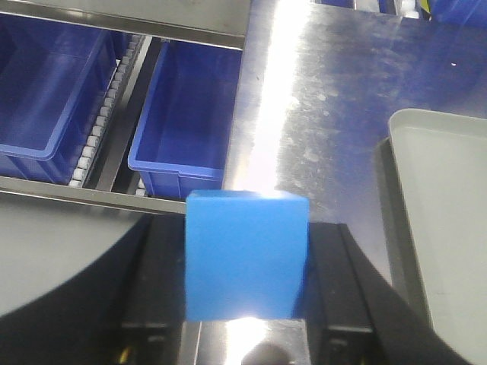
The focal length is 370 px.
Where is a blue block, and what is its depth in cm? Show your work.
Position in the image: (247, 237)
Opposite edges: (247, 192), (247, 315)
Apparent size = 315 - 192 = 123 px
True size: about 3.4 cm
Distance from the camera = focal length * true size / apparent size = 370 * 3.4 / 123 = 10.2 cm
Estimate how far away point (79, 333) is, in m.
0.062
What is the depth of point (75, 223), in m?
1.167
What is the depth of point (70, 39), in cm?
125.8
